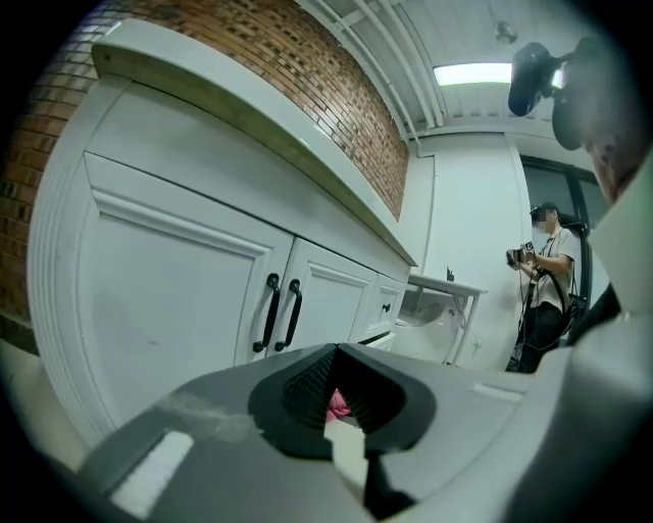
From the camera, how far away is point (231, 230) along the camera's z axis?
15.8 centimetres

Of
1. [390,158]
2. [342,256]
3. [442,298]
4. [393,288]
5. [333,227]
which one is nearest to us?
[333,227]

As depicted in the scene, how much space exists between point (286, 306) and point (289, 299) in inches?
0.49

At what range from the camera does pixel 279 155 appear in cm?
17.6

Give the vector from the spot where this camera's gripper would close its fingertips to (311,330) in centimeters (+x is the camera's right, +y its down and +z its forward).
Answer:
(-4.6, 7.6, 17.6)

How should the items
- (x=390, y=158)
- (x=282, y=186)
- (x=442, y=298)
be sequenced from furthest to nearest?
(x=390, y=158), (x=442, y=298), (x=282, y=186)

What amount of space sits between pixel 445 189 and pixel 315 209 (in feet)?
6.226

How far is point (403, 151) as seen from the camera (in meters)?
1.575

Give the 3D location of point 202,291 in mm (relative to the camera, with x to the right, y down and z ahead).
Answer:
(-149, 32, 146)

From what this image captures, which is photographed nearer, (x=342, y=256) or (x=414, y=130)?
(x=342, y=256)

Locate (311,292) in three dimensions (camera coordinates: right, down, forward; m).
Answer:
(-0.034, 0.050, 0.269)

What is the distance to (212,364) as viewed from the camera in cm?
15.8

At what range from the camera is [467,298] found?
0.832 metres

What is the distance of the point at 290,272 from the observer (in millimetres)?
229

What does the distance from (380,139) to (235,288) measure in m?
1.641

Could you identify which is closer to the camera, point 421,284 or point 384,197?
point 421,284

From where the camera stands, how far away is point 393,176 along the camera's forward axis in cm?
143.0

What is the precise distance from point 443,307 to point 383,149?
56.95 inches

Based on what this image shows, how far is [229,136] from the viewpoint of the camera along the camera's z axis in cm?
12.6

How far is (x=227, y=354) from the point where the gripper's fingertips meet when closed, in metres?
0.182

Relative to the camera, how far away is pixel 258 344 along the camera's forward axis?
0.200 metres

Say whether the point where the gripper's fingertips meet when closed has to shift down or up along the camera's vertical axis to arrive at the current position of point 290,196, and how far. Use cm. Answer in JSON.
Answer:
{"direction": "up", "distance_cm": 15.0}

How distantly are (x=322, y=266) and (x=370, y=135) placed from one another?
4.529 ft

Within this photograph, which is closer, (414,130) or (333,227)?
(333,227)

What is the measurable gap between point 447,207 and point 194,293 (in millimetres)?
1959

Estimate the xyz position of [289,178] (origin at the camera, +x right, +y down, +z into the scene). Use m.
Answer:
(-0.059, -0.121, 0.196)

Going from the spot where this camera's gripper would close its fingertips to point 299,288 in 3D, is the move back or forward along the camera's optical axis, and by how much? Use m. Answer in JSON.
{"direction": "forward", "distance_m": 0.135}
